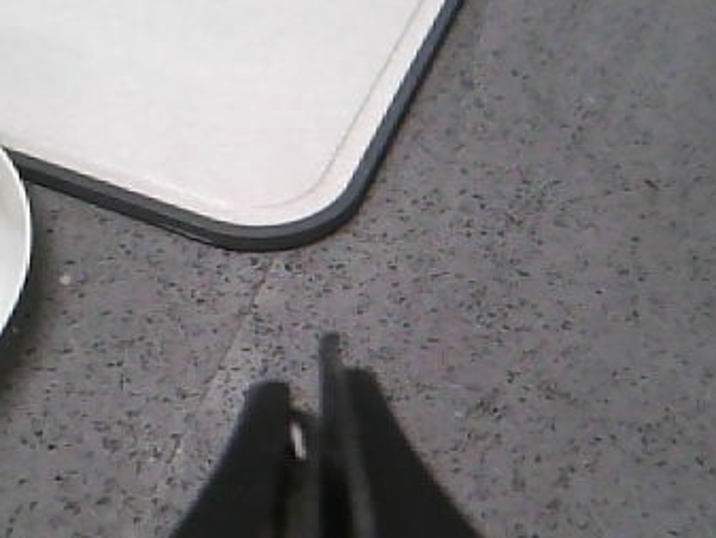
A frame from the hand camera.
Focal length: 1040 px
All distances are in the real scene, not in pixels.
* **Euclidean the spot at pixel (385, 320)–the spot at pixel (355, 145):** 8 cm
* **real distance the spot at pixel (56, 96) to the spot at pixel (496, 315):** 19 cm
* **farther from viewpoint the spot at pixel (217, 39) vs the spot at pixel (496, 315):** the spot at pixel (217, 39)
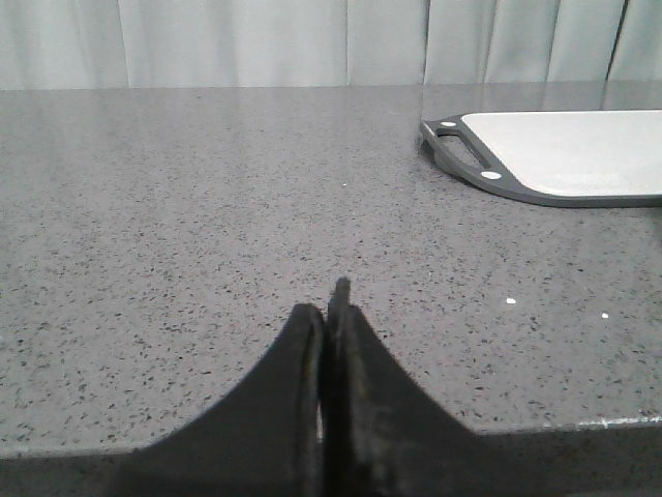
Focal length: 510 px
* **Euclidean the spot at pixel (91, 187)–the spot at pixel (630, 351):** 38 cm
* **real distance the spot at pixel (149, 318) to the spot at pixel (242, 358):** 6 cm
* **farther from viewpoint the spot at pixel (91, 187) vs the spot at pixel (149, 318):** the spot at pixel (91, 187)
